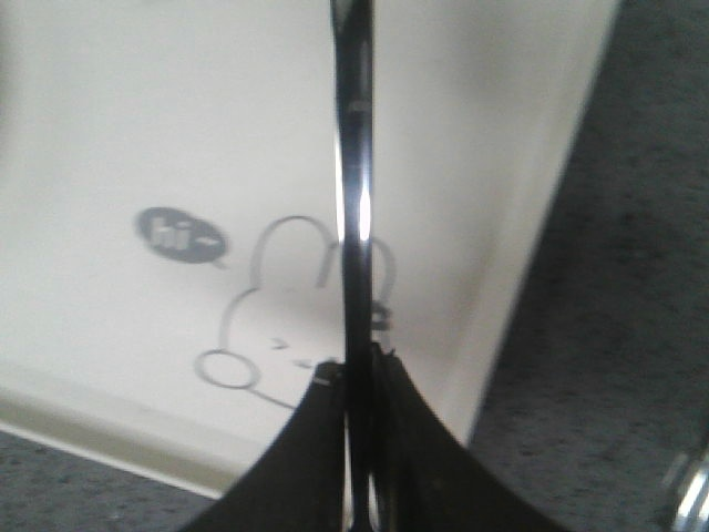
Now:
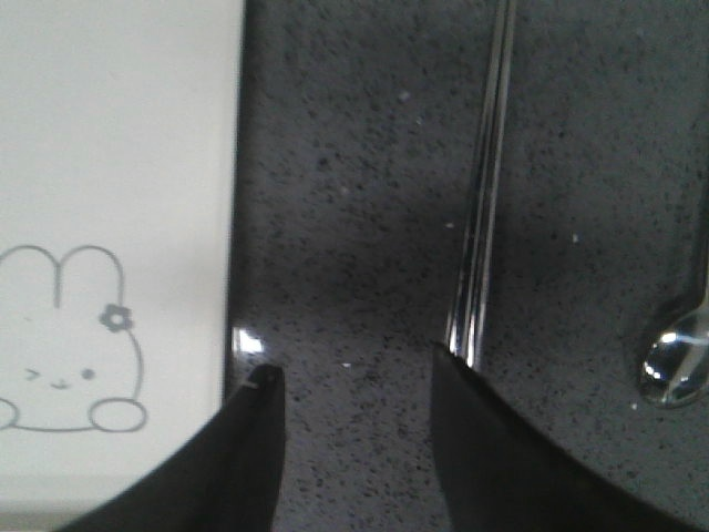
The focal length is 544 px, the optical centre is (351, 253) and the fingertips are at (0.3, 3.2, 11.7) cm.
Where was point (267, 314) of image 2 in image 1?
[519, 358]
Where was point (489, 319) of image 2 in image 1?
out of view
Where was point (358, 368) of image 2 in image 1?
[596, 444]
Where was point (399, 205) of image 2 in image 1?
[696, 289]
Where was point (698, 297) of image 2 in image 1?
out of view
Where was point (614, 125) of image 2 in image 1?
out of view
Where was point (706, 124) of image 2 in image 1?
out of view
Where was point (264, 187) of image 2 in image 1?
[560, 227]
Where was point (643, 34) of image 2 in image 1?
out of view
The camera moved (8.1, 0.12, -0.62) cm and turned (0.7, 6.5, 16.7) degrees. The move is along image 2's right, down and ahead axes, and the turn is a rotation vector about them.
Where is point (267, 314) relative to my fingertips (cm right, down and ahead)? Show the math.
In image 1: (519, 358)
Lens distortion: small
Without the rotation = (519, 358) rotated by (-0.7, -6.5, -16.7) degrees = (478, 319)
Disparity in x = 478 − 267 = 211 px
Pixels from centre = 478 − 351 = 127 px
Depth = (focal length × move right − pixels from centre × move ahead) ÷ disparity = (544 × 8.1 − 127 × (-0.62)) ÷ 211 = (4406.4 − (-78.74)) ÷ 211 = 4485.14 ÷ 211 = 21.3 cm
Right of the camera = (x − centre x) × depth ÷ focal length = (267 − 351) × 21.3 ÷ 544 = -3.3 cm
Down from the camera = (y − centre y) × depth ÷ focal length = (314 − 253) × 21.3 ÷ 544 = 2.4 cm
From the fingertips = (right, down, depth) − fingertips = (-3.3, 2.4, 21.3) − (0.3, 3.2, 11.7) = (-3.6, -0.8, 9.6) cm
Between the fingers? no
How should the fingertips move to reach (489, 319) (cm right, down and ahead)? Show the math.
In image 1: out of view, so can't triangulate
Depth ≈ 22.4 cm
Right of the camera = (x − centre x) × depth ÷ focal length = (489 − 351) × 22.4 ÷ 544 = 5.7 cm
Down from the camera = (y − centre y) × depth ÷ focal length = (319 − 253) × 22.4 ÷ 544 = 2.7 cm
From the fingertips = (right, down, depth) − fingertips = (5.7, 2.7, 22.4) − (0.3, 3.2, 11.7) = (5.4, -0.5, 10.7) cm
Between the fingers? no
